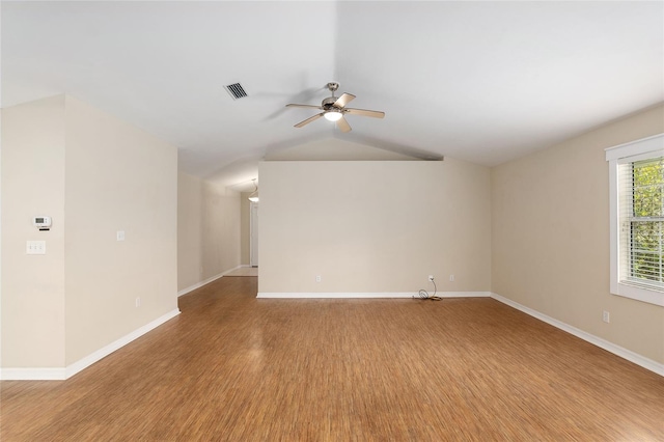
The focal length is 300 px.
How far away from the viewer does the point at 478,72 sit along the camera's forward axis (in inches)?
109

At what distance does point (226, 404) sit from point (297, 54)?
3.06 m

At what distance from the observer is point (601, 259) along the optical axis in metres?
3.37

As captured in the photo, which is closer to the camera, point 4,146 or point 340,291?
point 4,146

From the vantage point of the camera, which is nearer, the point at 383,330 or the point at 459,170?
the point at 383,330

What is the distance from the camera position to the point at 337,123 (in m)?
3.70

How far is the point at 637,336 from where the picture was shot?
2.93 m

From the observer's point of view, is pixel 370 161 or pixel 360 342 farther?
pixel 370 161

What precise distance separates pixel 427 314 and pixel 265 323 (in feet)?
8.14

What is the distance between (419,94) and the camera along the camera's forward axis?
3.46 meters

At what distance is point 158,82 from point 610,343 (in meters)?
5.40

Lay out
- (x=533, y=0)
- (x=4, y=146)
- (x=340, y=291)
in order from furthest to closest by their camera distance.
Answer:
(x=340, y=291)
(x=4, y=146)
(x=533, y=0)

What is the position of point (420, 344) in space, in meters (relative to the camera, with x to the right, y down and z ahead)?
(1.03, 1.44, 3.44)

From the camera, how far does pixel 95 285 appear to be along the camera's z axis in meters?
3.05

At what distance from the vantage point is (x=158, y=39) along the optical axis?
2256mm

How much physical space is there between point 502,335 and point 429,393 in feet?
6.11

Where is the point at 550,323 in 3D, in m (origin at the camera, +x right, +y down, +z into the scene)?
(3.03, 1.42, 4.09)

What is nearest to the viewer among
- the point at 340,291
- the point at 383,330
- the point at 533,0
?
the point at 533,0

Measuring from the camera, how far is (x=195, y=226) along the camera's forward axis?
255 inches

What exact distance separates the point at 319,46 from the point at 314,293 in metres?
4.24

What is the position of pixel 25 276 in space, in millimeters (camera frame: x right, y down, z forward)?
(-2790, 505, 2689)

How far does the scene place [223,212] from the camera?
8109 millimetres

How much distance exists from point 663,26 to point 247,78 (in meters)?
3.24
